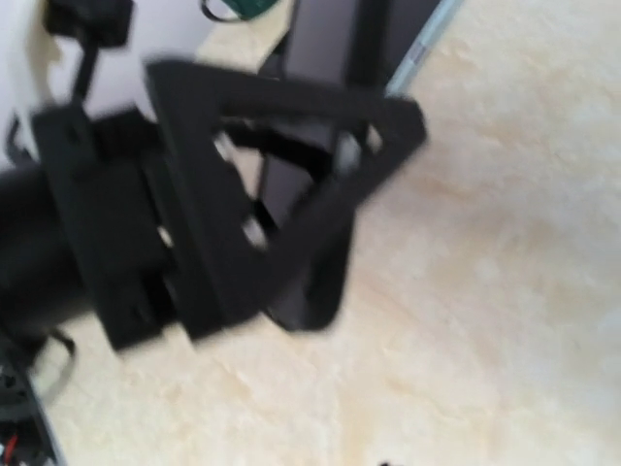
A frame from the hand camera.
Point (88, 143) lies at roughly 10.5 centimeters from the camera.
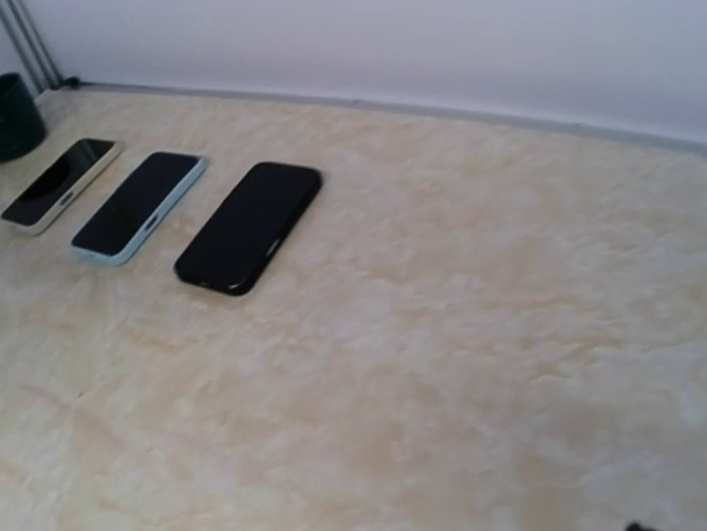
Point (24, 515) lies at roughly 35.8 centimeters from the camera.
